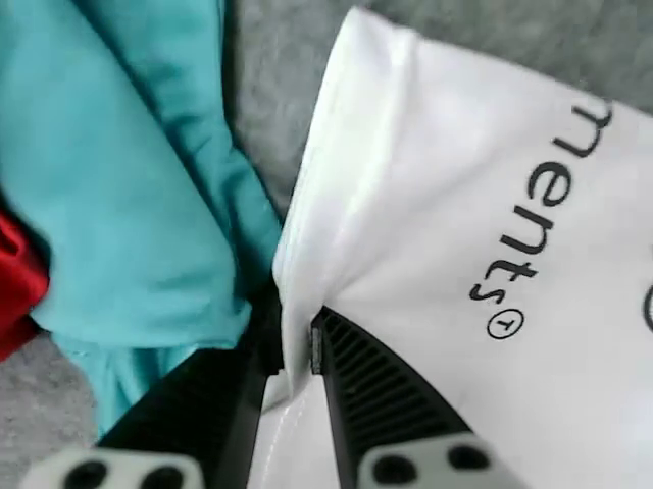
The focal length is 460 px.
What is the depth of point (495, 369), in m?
0.148
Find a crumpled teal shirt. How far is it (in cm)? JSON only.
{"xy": [123, 183], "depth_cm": 10.5}
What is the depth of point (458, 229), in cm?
13.3
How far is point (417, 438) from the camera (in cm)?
8.2
